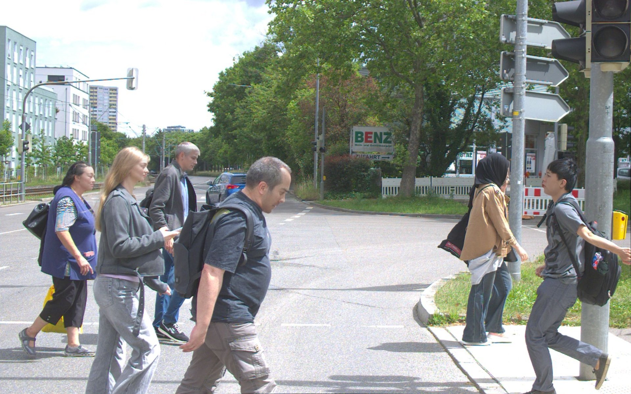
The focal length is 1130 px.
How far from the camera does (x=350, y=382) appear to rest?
27.2ft

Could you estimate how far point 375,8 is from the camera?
44.5 m

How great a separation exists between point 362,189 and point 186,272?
48.6 m

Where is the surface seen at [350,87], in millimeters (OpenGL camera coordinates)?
(1668, 4716, -50813)

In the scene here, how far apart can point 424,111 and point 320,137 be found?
1301 cm

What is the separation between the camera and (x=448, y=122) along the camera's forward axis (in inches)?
2086

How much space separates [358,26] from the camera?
42.3 meters

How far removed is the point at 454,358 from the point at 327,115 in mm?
48815

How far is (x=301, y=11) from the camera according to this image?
42.9 metres

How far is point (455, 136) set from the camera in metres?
53.7

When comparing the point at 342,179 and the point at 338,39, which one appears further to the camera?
the point at 342,179

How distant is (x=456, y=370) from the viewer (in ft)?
29.1

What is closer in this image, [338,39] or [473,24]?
[473,24]

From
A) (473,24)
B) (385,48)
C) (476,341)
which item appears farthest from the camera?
(385,48)

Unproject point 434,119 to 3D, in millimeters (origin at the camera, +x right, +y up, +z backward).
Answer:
(5701, 3455, -53090)

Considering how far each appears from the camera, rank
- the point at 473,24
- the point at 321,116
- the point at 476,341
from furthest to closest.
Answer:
the point at 321,116 > the point at 473,24 > the point at 476,341

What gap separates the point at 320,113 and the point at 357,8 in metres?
17.4

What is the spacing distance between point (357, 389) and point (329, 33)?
35.8 m

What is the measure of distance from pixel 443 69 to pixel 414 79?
1.44 metres

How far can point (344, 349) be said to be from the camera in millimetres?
9863

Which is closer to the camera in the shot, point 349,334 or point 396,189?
point 349,334

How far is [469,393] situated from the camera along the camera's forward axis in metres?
7.90

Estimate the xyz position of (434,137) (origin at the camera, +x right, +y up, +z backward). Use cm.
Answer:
(575, 264, -5341)
